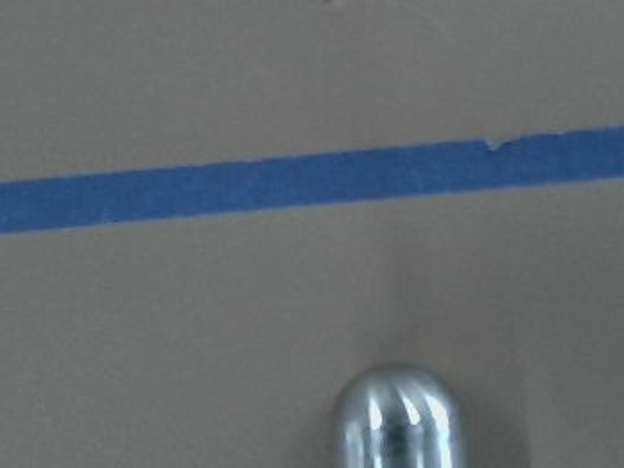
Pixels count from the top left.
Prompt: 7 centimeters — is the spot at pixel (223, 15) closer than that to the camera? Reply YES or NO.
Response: NO

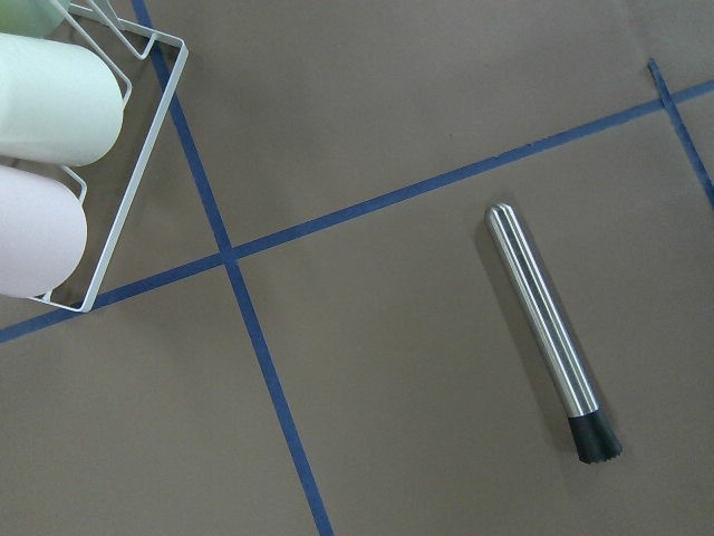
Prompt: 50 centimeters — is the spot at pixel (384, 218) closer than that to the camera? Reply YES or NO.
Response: YES

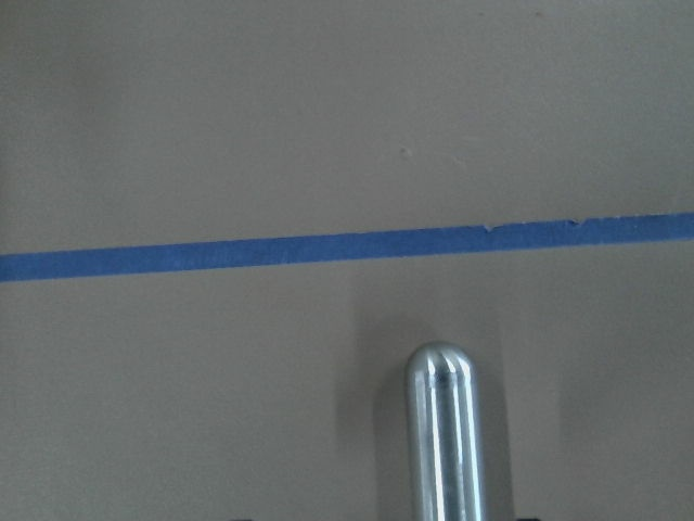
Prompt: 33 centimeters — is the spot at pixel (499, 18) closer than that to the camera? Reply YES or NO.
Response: YES

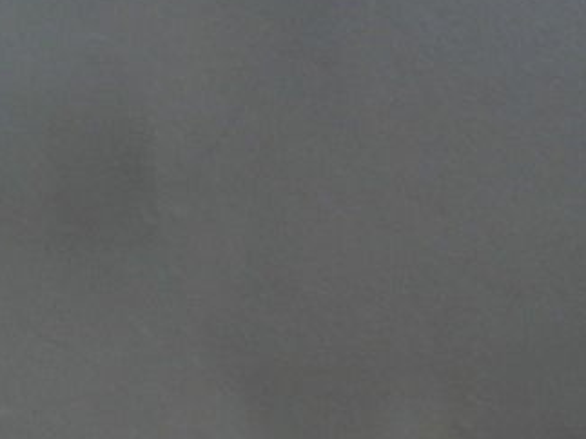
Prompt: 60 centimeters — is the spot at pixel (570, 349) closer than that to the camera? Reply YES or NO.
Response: YES

